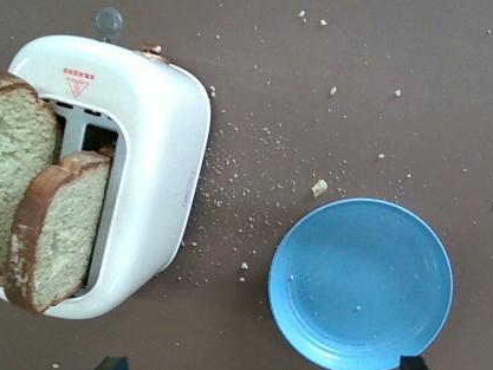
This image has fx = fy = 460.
If the robot picked up the blue plate at pixel (363, 279) and carried it over to the toaster, would it move up or down in the image?
=> up
Moving the slice horizontally to reach the blue plate at pixel (363, 279): right or left?
=> right
Is the blue plate at pixel (363, 279) farther from the camera than the slice? Answer farther if so, closer if not.
=> farther
